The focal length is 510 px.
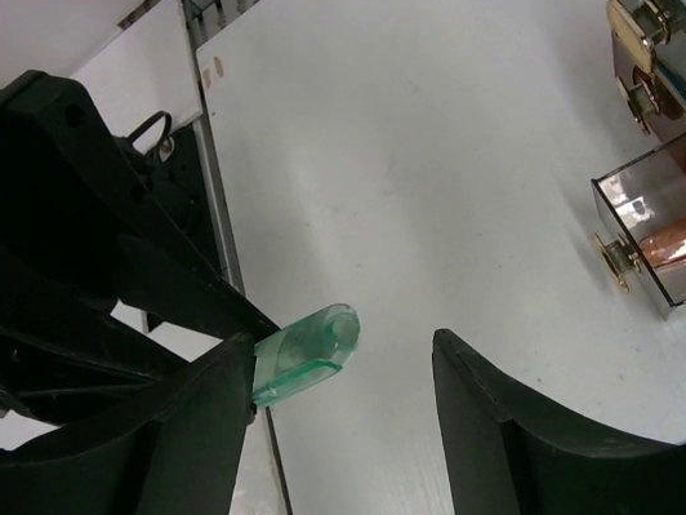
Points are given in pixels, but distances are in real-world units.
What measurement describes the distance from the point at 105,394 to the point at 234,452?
7.8cm

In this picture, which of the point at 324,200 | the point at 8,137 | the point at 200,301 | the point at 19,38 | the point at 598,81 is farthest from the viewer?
the point at 19,38

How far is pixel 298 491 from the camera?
0.394m

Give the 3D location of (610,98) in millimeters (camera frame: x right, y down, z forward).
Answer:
(184, -109, 345)

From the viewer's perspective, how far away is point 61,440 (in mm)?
74

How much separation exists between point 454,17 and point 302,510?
417 mm

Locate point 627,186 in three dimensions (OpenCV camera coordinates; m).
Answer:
(0.183, -0.046, 0.322)

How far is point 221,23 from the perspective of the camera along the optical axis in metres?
0.608

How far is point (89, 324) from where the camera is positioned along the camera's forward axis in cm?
15.8

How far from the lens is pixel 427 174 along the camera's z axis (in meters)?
0.404

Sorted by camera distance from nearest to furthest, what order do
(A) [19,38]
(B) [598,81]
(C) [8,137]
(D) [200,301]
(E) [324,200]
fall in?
(C) [8,137], (D) [200,301], (B) [598,81], (E) [324,200], (A) [19,38]

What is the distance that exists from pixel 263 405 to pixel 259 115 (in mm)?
398

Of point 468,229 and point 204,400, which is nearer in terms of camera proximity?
point 204,400

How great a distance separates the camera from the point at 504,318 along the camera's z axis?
0.347 metres

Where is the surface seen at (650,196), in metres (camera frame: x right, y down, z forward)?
(0.193, -0.038, 0.313)

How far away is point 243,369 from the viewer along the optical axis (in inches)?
5.32

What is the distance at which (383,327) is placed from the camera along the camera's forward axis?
1.282ft

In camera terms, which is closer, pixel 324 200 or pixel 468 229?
pixel 468 229

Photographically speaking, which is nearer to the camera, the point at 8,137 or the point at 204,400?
the point at 204,400

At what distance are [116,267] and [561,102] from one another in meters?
0.318

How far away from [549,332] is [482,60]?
220 millimetres

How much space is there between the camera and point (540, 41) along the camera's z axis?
1.251ft

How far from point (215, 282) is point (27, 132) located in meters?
0.075
